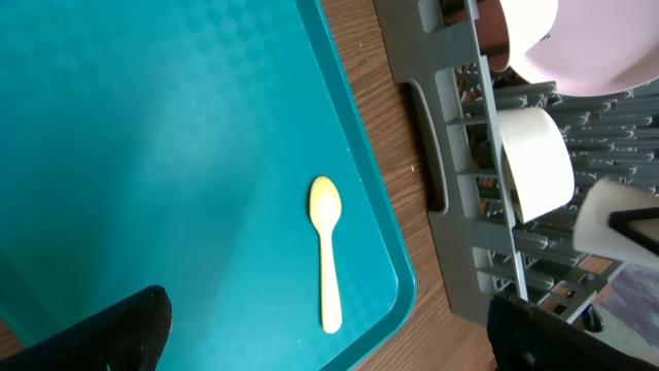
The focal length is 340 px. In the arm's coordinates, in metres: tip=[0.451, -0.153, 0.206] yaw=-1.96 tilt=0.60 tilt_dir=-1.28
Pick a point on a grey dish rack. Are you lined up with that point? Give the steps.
Grey dish rack: pixel (497, 258)
Spot straight below the gripper: (209, 203)
Error right in the picture ≈ 0.278 m
Error up in the picture ≈ -0.064 m
Picture right, in the arm's axes = (cos(yaw), sin(yaw)) = (cos(-1.96), sin(-1.96)) = (-0.379, -0.925)
Picture up, in the arm's axes = (-sin(yaw), cos(yaw)) = (0.925, -0.379)
Move = error right × picture right + error up × picture up = 0.278 × (-0.379, -0.925) + (-0.064) × (0.925, -0.379) = (-0.165, -0.233) m
Goal = tip + move = (0.451, -0.153) + (-0.165, -0.233) = (0.286, -0.386) m
Distance to move = √((-0.165)² + (-0.233)²) = 0.286 m
Lined up (within 0.02 m)? 0.286 ≥ 0.02, so no
